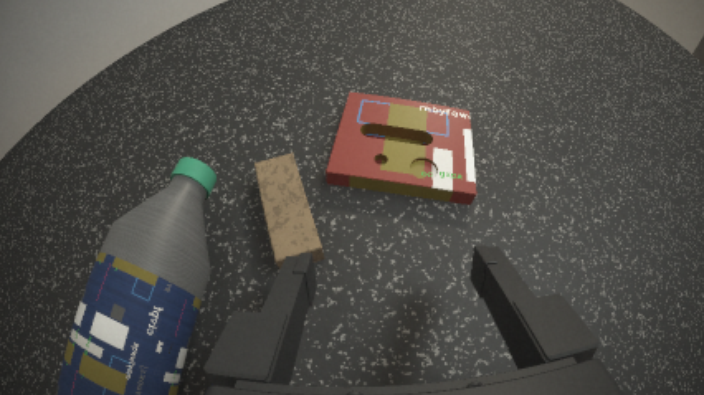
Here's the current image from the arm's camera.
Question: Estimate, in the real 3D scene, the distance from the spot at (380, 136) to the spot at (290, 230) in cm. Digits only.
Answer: 11.6

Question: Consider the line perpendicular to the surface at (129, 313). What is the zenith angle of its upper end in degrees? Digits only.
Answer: 31

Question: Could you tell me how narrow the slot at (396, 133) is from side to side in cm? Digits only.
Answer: 1.6

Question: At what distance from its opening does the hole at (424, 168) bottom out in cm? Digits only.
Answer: 0.3

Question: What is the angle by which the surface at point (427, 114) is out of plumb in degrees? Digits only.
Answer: 90

